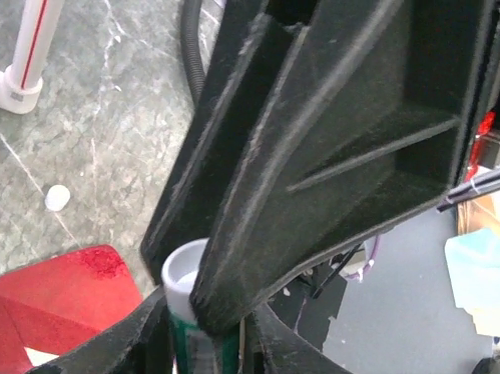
**Approach-axis distance from fingertips to the small white cap at column 57, row 197, please. Answer in cm. Roughly is fine. Just the number.**
23

**Can you tell me the distance from the gripper's fingers to the glue stick at column 204, row 354 in cm? Roughly is fine. Just the number.**
4

**In which direction and by how much should the end effector translate sideways to align with the small white cap at column 57, row 197 in cm? Roughly is fine.**
17 to the left

